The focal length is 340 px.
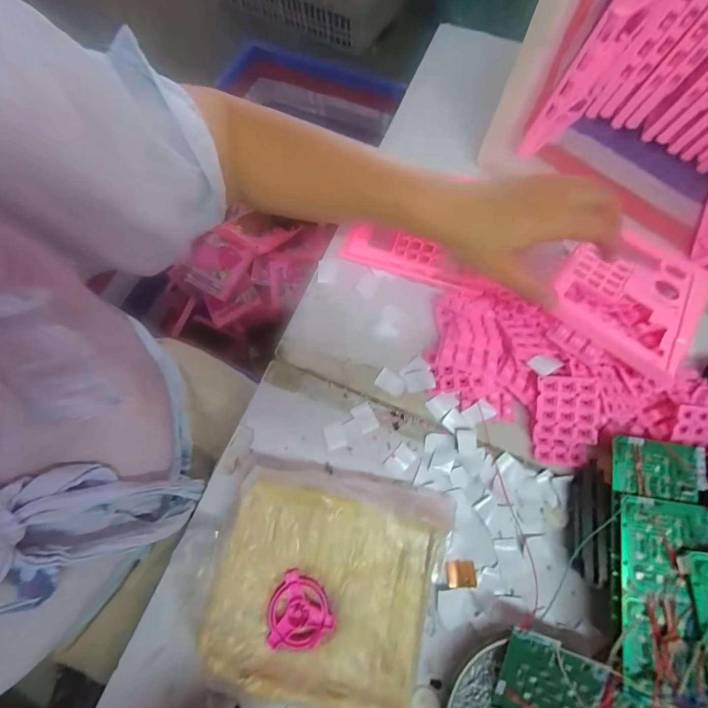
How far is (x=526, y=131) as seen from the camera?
1.328 feet

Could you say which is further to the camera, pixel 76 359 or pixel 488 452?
pixel 488 452

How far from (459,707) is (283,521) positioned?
207 mm

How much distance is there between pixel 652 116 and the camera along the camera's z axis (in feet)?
1.391

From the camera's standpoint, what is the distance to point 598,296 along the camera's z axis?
0.333 m

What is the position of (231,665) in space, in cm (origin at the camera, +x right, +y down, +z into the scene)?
(-9.6, 24.3, 26.6)

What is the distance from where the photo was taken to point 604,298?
331 mm

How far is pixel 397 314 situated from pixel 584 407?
0.199 metres

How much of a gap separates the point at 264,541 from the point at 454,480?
18.5cm

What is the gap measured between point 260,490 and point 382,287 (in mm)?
246

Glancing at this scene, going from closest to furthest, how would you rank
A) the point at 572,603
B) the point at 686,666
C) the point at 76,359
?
1. the point at 76,359
2. the point at 686,666
3. the point at 572,603

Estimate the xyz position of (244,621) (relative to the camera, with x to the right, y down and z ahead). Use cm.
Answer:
(-9.1, 22.2, 28.2)

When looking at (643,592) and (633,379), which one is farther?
(633,379)

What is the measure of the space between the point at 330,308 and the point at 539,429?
247mm

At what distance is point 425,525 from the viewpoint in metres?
0.294

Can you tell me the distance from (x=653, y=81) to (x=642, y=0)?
148mm

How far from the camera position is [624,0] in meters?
0.280

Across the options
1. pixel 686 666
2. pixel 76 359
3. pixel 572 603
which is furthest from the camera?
pixel 572 603

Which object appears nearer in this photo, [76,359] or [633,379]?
[76,359]

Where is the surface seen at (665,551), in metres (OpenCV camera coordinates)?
(0.246, 0.156, 0.269)

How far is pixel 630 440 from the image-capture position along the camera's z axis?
0.966 ft

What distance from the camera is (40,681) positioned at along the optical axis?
641 mm

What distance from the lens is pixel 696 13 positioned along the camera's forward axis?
33.8cm
